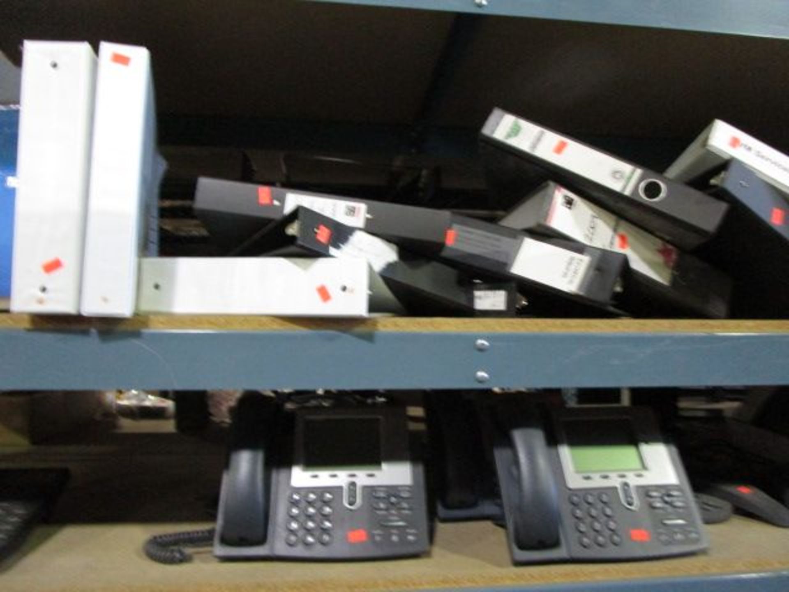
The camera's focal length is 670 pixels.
> What would you say the width of the binder spine at 51,176 is?
(1) 141 mm
(2) 72 mm
2
> Work out how far the coiled phone cord is from the camera's viewpoint.
(1) 1175 mm
(2) 811 mm
(3) 1702 mm
2
> The black and grey ip phone at 590,485 — depth?
(1) 864 mm
(2) 411 mm
1
